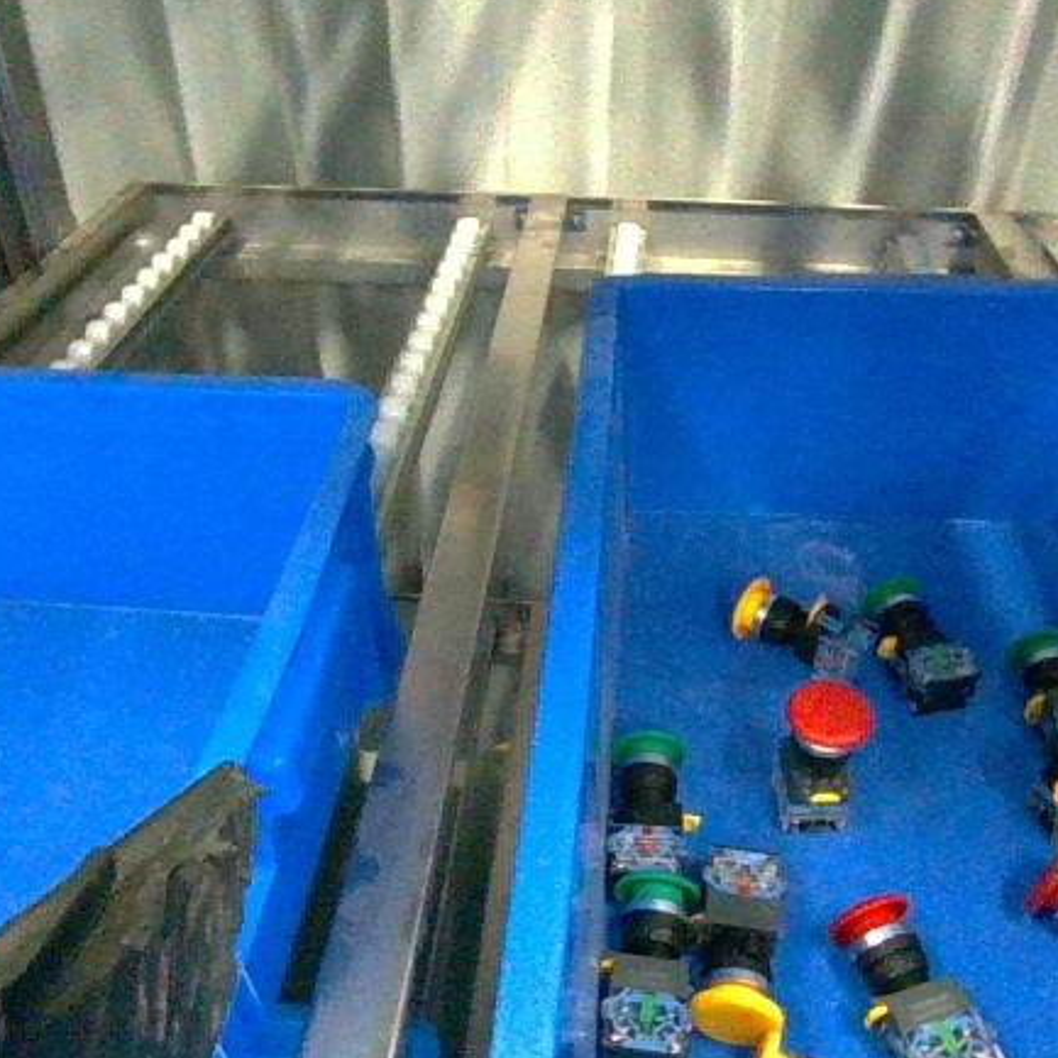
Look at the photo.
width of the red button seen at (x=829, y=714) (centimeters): 4.2
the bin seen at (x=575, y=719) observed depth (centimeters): 33.9
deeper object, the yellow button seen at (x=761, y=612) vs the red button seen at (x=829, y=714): yellow button
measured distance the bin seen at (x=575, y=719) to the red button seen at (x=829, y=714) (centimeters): 19.3
